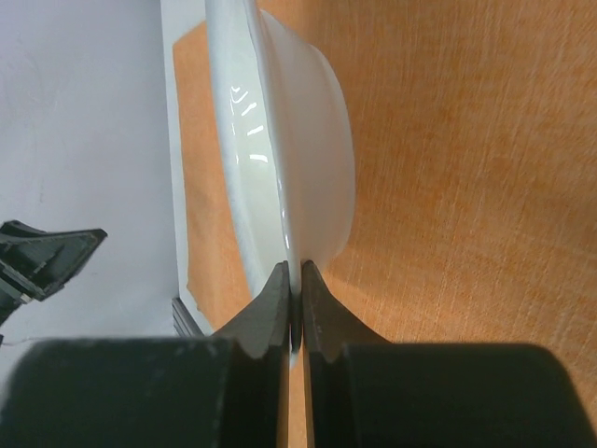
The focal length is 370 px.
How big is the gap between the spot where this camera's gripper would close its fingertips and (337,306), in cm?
5.3

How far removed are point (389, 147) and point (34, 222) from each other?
2.417ft

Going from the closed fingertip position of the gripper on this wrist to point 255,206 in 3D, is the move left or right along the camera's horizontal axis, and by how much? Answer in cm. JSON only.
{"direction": "left", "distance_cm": 2.9}

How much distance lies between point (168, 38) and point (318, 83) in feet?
1.97

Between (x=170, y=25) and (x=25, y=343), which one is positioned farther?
(x=25, y=343)

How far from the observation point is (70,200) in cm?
71.5

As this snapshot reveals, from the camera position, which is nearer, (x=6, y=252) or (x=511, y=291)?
(x=511, y=291)

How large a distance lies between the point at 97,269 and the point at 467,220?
792 millimetres

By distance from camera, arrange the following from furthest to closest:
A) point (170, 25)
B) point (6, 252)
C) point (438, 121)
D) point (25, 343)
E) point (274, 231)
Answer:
point (25, 343) → point (170, 25) → point (6, 252) → point (274, 231) → point (438, 121)

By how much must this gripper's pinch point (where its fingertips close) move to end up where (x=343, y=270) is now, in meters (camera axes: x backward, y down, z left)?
(-0.130, 0.014, -0.035)

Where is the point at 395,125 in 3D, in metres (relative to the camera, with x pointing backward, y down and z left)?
(-0.217, -0.062, -0.058)

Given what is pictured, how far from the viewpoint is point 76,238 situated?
0.41m

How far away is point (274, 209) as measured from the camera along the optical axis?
23.3 cm

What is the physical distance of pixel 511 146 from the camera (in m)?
0.16

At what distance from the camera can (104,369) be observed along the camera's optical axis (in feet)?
0.10

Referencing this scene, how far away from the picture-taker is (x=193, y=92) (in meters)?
0.54

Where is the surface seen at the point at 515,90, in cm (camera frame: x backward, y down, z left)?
(-15.8, -6.1, -9.5)

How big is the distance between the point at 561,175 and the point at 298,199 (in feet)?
0.36

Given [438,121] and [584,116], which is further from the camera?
[438,121]

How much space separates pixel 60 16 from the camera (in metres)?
0.63

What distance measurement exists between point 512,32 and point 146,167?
747 millimetres

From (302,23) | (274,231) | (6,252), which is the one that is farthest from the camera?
(6,252)

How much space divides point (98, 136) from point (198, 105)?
0.31 meters

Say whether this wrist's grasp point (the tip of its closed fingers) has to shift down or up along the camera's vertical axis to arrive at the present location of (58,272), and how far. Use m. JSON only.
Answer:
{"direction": "down", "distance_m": 0.032}

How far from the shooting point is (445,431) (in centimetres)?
2.9

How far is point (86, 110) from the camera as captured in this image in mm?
690

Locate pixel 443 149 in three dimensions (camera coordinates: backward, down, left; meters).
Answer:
(-0.192, -0.042, -0.076)
